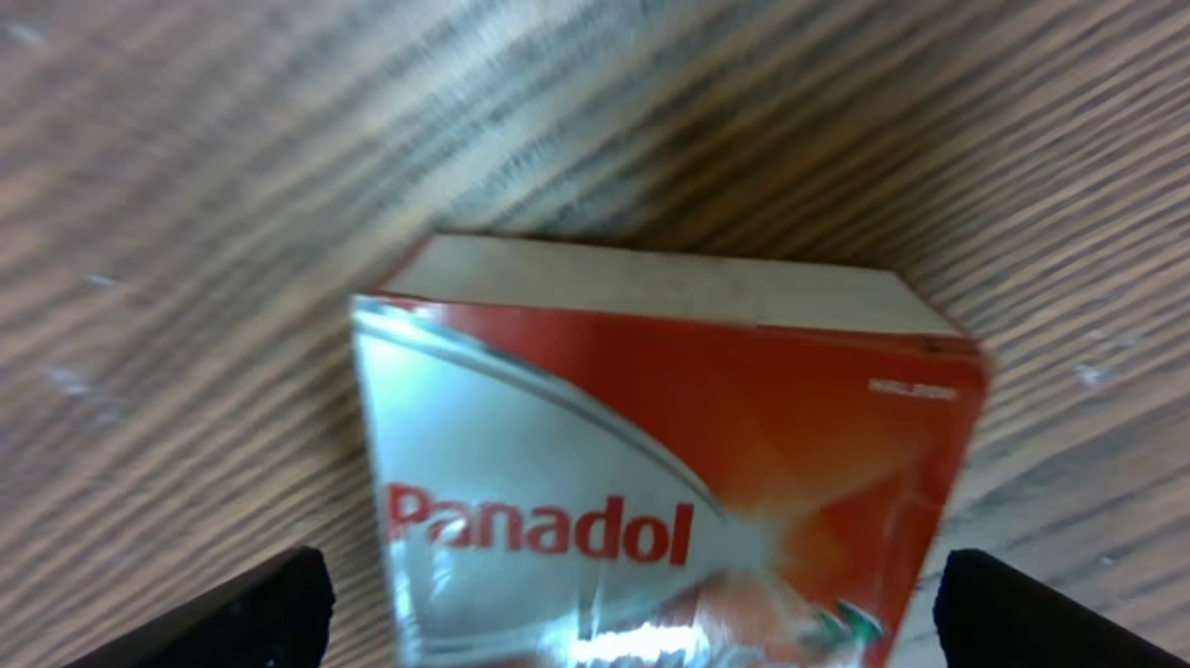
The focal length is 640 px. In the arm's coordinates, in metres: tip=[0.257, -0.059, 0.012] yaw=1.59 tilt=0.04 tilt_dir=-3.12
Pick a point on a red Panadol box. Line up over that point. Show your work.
Red Panadol box: at (672, 424)
Where the gripper would land: (623, 586)
Offset right in the picture ≈ 0.006 m
Offset up in the picture ≈ 0.032 m
Picture right, in the arm's axes = (cos(yaw), sin(yaw)) = (cos(1.59), sin(1.59)) = (-0.019, 1.000)
Picture up, in the arm's axes = (-sin(yaw), cos(yaw)) = (-1.000, -0.019)
Move = offset right · picture right + offset up · picture up = 0.006 · (-0.019, 1.000) + 0.032 · (-1.000, -0.019) = (-0.032, 0.005) m
Target = tip + move = (0.257, -0.059) + (-0.032, 0.005) = (0.225, -0.054) m
Distance to move = √((-0.032)² + 0.005²) = 0.032 m
Lined up before the move (within 0.02 m)? 0.032 ≥ 0.02, so no
